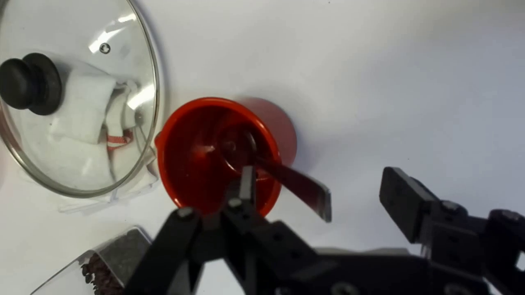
real length of the white cloth at (77, 121): 0.071 meters.
the white cloth at (77, 121) width, estimated: 0.046 meters.
more remote of the white cloth at (77, 121) and the cup at (206, 125): The white cloth.
